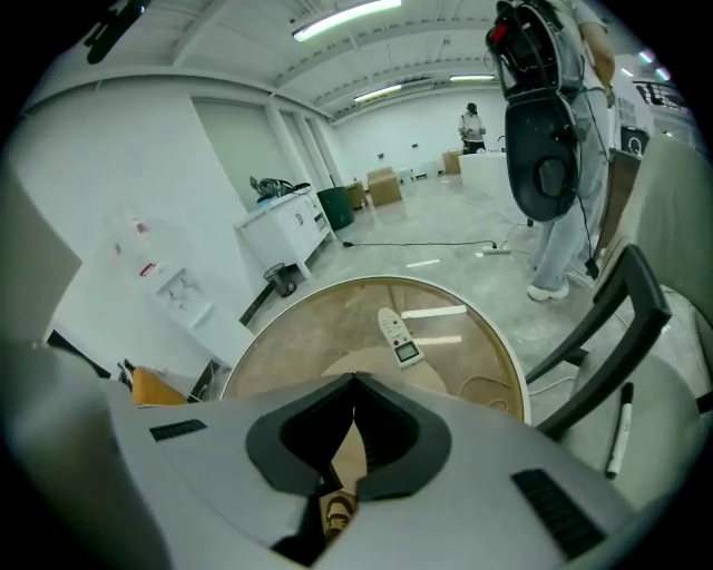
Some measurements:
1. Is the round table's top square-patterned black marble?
No, it's a brownish, glassy top.
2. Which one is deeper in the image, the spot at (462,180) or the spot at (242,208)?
the spot at (462,180)
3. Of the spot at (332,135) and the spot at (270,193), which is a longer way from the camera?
the spot at (332,135)
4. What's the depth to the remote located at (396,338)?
27 cm
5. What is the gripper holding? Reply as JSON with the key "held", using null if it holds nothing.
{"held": null}
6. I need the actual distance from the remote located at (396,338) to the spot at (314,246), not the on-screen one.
174 cm
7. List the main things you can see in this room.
Round table, remote, chair, marker, white cabinet, water dispenser, bins, cardboard boxes, power cord, two people
